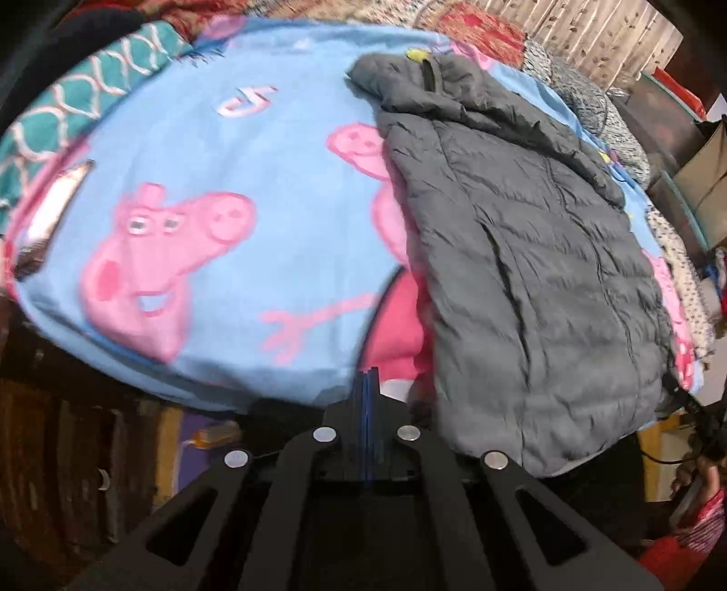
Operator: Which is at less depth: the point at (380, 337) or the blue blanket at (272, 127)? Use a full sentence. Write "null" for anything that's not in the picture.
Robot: Of the blue blanket at (272, 127) and the point at (380, 337), the one nearer the lens is the point at (380, 337).
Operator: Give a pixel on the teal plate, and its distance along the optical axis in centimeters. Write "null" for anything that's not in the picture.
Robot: null
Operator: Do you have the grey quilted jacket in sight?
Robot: yes
